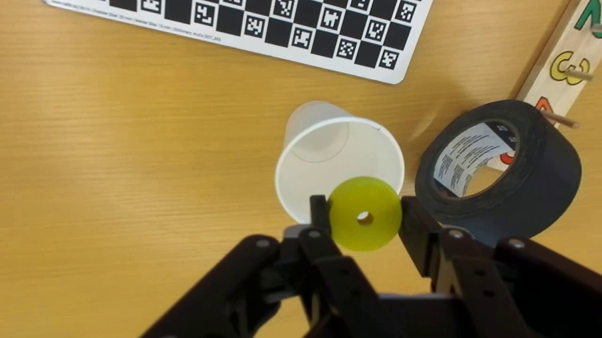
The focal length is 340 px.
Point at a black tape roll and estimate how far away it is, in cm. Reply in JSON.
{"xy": [541, 173], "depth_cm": 24.4}
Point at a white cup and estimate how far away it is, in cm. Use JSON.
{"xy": [324, 176], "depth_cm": 32.3}
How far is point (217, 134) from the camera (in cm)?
32.1
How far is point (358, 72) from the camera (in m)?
0.308
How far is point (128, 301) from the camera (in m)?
0.398
